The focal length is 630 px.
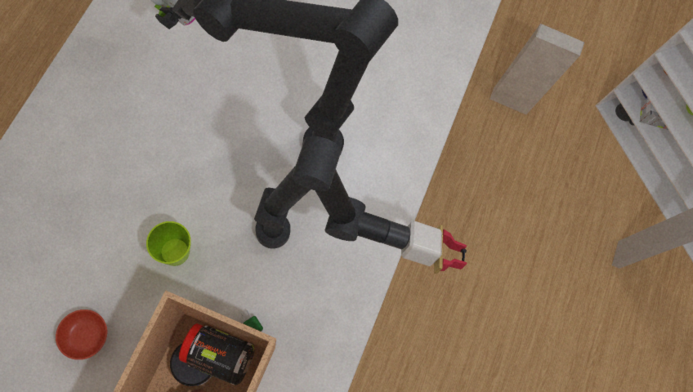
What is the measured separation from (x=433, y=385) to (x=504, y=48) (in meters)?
1.393

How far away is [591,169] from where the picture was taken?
251.5 centimetres

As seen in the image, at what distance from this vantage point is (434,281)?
2.304 metres

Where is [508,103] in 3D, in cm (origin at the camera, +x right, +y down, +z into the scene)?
(64.8, -37.0, 252.7)

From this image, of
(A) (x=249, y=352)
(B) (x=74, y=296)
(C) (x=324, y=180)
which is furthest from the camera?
(B) (x=74, y=296)

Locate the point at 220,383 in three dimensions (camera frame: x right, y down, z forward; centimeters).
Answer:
(-24.3, 36.1, 121.7)

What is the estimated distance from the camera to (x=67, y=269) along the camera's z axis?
1251 mm

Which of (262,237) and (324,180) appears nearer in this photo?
(324,180)

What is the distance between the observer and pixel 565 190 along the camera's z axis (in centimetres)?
247.4

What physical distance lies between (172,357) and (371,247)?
452 millimetres

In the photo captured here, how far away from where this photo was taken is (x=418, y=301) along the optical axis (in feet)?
7.461

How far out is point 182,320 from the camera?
1.244 m

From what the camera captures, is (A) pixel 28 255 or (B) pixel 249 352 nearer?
(B) pixel 249 352

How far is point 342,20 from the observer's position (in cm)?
90.3

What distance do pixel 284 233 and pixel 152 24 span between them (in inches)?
22.83

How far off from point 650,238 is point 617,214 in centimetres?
28.5

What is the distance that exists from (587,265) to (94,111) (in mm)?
1838

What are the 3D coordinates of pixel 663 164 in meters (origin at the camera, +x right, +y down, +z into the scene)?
(1.201, -0.119, 2.394)

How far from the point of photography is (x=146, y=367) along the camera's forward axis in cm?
111.1

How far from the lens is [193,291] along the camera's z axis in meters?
1.266

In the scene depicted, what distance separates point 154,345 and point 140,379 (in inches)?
2.56

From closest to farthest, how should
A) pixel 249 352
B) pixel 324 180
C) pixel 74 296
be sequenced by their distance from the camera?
pixel 324 180, pixel 249 352, pixel 74 296

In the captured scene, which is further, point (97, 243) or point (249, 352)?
point (97, 243)
